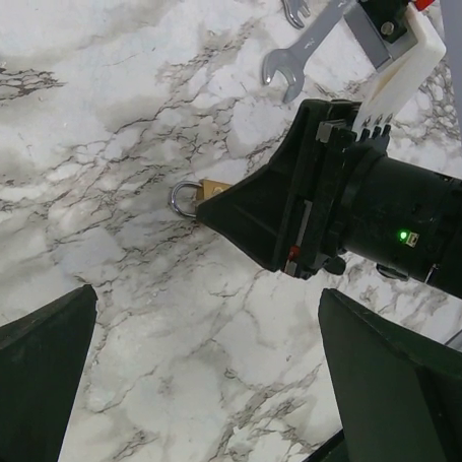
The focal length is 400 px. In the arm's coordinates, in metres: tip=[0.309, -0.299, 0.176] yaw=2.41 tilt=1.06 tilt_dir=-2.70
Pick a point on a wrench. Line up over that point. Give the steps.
Wrench: at (287, 61)
Spot straight below the gripper: (86, 287)
Offset right in the image ≈ 0.183 m
Offset up in the image ≈ 0.213 m
Image right, in the arm's axes = (cos(yaw), sin(yaw)) = (cos(2.41), sin(2.41)) = (-0.744, 0.668)
Image up, in the arm's axes = (-sin(yaw), cos(yaw)) = (-0.668, -0.744)
Move = offset right · image right + offset up · image up = 0.183 · (-0.744, 0.668) + 0.213 · (-0.668, -0.744) = (-0.278, -0.036) m
Target = tip + move = (0.309, -0.299) + (-0.278, -0.036) = (0.031, -0.335) m
Distance to move = √((-0.278)² + (-0.036)²) = 0.280 m
Lined up before the move (within 0.02 m)? 0.280 ≥ 0.02, so no
